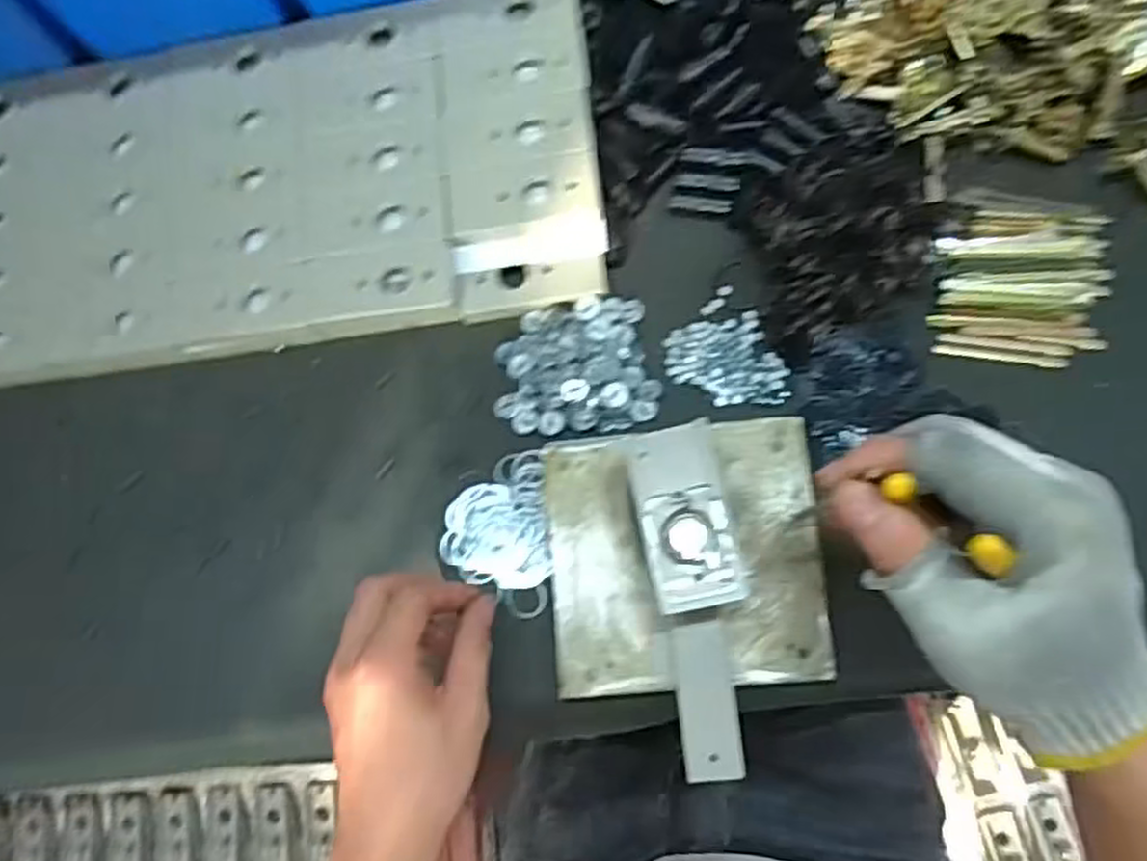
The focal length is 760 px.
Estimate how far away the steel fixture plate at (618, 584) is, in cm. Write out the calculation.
Edge pixels: (551, 577), (822, 556)
Actual size: about 15.4 cm
Size in the image = sqrt((822 - 551)^2 + (577 - 556)^2) = 272 px
Distance from the camera = focal length * actual size / size in the image = 760 * 15.4 / 272 = 43.0 cm
